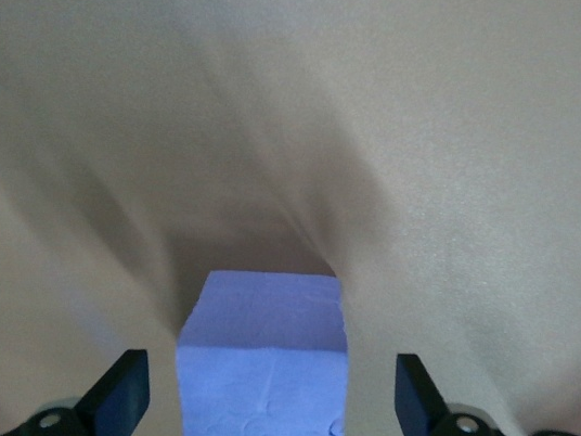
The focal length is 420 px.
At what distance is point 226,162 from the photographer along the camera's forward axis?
0.586ft

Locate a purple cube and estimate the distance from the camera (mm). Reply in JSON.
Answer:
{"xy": [262, 369], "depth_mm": 141}

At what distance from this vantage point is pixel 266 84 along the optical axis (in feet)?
0.550

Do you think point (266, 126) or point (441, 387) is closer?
point (266, 126)

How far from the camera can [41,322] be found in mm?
209

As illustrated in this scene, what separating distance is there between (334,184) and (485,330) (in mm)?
101

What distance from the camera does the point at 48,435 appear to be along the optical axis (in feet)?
0.327

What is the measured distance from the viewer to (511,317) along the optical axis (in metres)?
0.194

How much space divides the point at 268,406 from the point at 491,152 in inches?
5.18

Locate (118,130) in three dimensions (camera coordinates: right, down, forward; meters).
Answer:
(-0.072, -0.037, 0.177)

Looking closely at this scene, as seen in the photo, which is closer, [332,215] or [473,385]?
[332,215]

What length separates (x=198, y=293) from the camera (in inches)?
7.82

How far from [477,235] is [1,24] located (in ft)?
0.701

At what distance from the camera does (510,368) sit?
0.202m

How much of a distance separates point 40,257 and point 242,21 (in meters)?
0.141

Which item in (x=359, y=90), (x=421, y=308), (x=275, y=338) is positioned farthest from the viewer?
(x=421, y=308)

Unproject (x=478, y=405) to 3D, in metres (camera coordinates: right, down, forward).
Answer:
(0.095, 0.095, 0.210)

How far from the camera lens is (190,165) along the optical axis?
0.180 meters
